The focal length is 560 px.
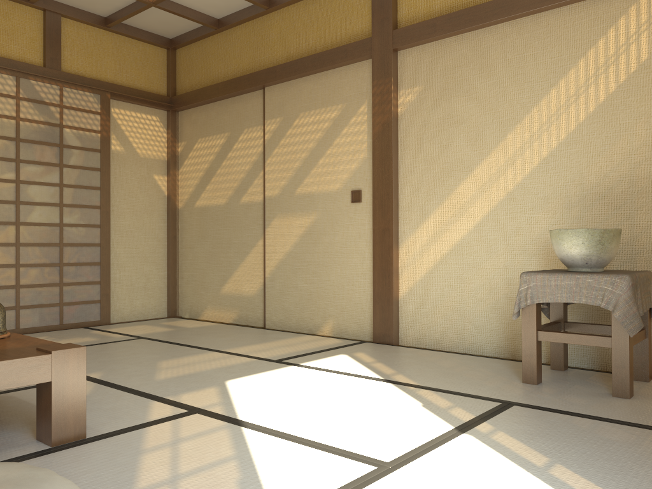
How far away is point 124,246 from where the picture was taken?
5.72 meters

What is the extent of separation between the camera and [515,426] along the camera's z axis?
2268 millimetres

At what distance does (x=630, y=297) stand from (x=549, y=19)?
1899 mm

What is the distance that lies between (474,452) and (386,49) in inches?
125

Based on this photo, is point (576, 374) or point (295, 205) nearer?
point (576, 374)

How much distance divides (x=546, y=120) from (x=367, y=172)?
4.66 ft

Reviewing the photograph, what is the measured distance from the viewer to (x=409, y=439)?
212cm

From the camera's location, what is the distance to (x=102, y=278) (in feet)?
17.8

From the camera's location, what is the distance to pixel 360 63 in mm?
4531

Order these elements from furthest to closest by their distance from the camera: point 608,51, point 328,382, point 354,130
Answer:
point 354,130
point 608,51
point 328,382

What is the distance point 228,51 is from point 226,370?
348 cm

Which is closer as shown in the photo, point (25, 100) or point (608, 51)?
point (608, 51)

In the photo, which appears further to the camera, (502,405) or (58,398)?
(502,405)

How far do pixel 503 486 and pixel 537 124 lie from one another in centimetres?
256

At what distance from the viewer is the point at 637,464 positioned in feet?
6.14

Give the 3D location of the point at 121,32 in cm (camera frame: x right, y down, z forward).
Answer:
(-205, -212, 565)

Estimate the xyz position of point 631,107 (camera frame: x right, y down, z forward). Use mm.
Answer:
(1764, -793, 3263)

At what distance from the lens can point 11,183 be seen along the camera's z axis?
15.8 feet

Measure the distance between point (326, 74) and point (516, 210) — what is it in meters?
2.04

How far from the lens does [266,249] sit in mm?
5221

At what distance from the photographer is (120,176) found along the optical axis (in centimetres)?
569

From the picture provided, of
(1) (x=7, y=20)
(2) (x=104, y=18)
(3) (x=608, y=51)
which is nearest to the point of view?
(3) (x=608, y=51)

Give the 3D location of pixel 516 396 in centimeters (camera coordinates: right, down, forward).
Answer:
(92, 74, 274)
